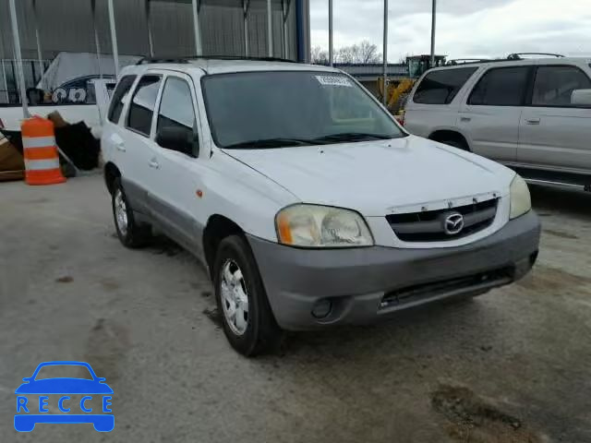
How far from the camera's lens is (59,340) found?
375 centimetres

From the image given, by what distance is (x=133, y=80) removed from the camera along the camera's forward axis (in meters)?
5.54

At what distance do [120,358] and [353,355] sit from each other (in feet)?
4.72

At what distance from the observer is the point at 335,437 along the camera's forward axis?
2715mm

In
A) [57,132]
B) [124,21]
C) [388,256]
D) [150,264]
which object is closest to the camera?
[388,256]

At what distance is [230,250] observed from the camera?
333cm

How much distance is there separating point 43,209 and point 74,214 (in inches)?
25.3

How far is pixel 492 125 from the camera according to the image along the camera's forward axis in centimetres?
763

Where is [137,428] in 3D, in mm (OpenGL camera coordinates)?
(-782, -1023, -2797)

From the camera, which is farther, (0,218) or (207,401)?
(0,218)

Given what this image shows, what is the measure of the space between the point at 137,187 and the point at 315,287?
2.80m

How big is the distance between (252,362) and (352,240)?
1065mm

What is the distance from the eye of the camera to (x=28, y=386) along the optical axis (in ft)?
10.5

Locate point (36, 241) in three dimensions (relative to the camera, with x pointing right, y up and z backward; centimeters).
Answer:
(-284, -22, -620)

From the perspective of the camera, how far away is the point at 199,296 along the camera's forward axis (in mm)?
4520

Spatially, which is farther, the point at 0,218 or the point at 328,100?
the point at 0,218

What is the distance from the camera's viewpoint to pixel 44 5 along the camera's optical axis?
80.2 ft

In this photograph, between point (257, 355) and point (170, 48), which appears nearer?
point (257, 355)

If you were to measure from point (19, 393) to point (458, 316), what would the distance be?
286 centimetres

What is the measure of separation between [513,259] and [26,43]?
26254mm

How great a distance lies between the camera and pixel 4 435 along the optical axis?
2.77m

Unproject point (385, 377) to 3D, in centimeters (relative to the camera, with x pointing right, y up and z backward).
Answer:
(52, -90, -325)

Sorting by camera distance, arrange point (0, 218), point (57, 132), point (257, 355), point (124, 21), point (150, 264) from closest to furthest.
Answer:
point (257, 355)
point (150, 264)
point (0, 218)
point (57, 132)
point (124, 21)
